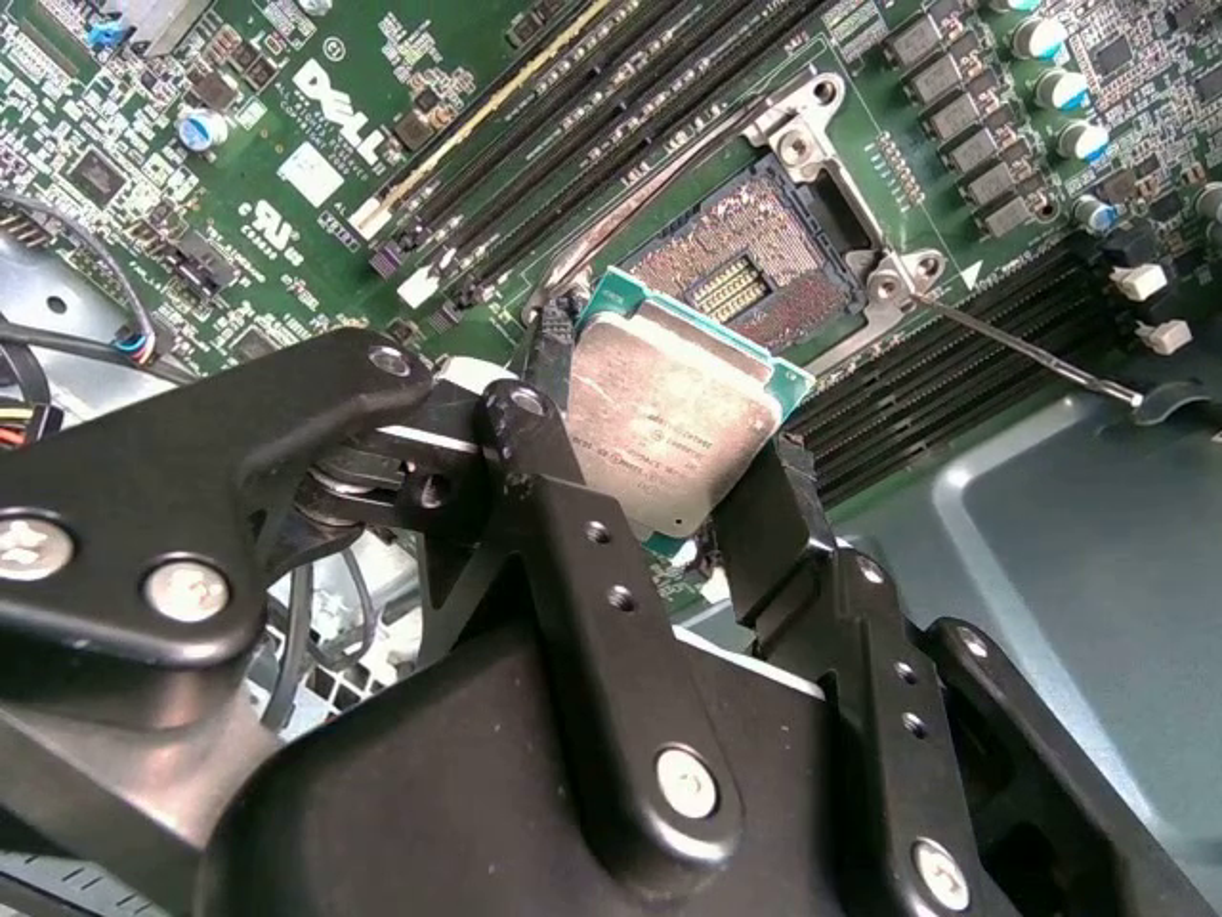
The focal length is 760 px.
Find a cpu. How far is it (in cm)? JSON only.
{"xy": [671, 419], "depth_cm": 14.3}
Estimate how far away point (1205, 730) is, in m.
0.150
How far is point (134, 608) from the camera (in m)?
0.058
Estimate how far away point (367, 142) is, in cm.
19.3
